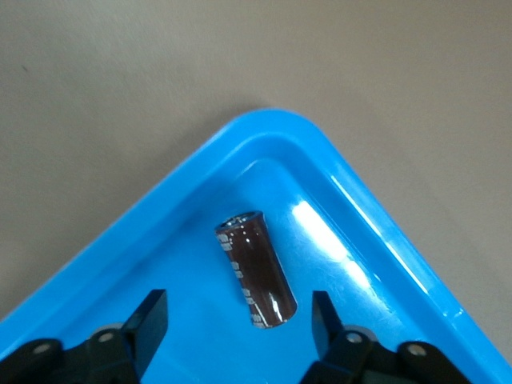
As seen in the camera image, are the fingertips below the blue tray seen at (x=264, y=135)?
Yes.
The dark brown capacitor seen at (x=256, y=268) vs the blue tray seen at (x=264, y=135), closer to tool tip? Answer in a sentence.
It's the dark brown capacitor.
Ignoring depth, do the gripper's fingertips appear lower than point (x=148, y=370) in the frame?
No.
